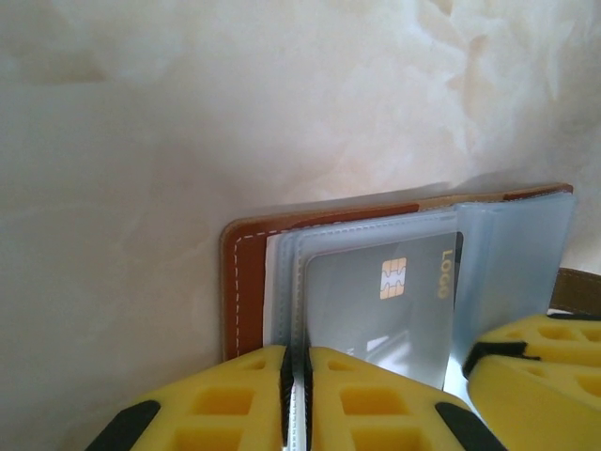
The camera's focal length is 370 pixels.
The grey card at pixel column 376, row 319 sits ten centimetres from the camera.
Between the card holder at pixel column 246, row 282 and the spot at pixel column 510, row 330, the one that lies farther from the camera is the spot at pixel column 510, row 330.
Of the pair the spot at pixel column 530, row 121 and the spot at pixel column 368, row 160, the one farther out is the spot at pixel column 530, row 121.
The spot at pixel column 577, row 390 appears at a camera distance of nine centimetres.
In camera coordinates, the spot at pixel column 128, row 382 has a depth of eight centimetres.
